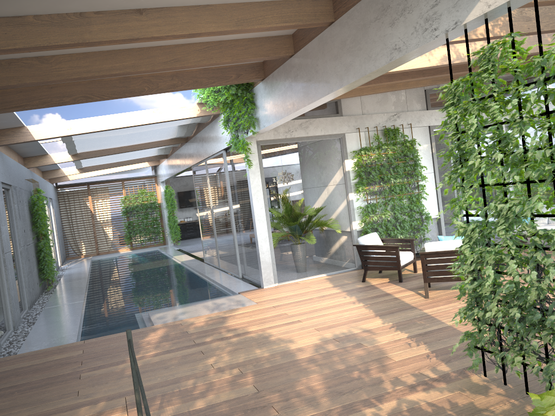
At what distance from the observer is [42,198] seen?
11.3 metres

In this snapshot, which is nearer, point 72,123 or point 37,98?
point 37,98

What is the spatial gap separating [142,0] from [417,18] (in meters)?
2.37

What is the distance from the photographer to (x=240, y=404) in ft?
12.9

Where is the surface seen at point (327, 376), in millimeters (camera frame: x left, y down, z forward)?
(-449, 1507, 4304)

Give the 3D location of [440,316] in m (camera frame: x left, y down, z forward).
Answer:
(-1.92, 1.27, 5.67)

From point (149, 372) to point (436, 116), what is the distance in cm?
773

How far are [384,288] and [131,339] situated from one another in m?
5.02

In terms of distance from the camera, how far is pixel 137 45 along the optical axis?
541 cm

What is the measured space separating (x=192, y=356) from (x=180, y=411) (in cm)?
140

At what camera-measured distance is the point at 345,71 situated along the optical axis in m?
5.00

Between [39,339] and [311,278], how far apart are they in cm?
460

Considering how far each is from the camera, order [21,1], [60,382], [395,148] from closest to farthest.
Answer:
1. [21,1]
2. [60,382]
3. [395,148]

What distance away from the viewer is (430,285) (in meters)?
7.13

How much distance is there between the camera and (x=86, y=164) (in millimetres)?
15764

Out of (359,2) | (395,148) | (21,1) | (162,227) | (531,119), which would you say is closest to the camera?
(531,119)

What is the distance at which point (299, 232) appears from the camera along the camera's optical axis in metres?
8.96

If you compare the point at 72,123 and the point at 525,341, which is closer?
the point at 525,341

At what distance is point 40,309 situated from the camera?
948 centimetres

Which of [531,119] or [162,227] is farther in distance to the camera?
[162,227]

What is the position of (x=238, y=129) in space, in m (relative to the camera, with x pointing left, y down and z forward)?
(0.69, -1.39, 8.48)

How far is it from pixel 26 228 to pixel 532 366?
10.2 metres

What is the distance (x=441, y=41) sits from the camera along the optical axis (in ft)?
12.5
